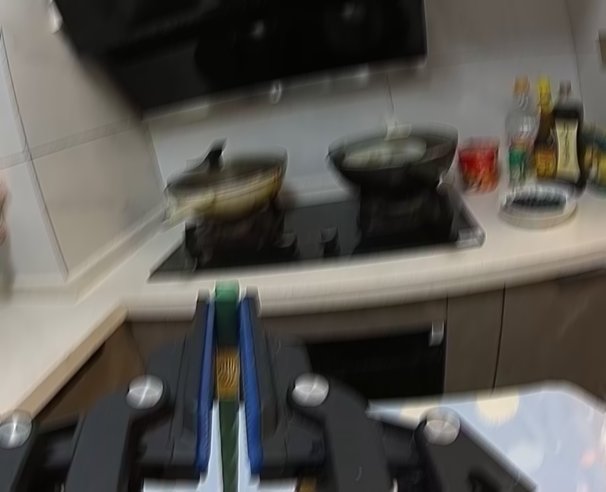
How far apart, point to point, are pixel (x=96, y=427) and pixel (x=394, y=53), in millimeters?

1169 mm

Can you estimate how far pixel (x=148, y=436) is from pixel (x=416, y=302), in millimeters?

758 mm

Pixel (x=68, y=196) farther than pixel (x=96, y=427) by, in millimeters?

833 mm

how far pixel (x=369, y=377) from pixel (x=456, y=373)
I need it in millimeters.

192 mm

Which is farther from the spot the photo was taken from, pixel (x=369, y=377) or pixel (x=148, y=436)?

Pixel (x=369, y=377)

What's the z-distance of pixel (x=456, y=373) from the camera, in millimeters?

846 mm

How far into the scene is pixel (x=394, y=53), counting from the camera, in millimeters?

1053 mm

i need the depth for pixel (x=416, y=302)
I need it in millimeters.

785 mm

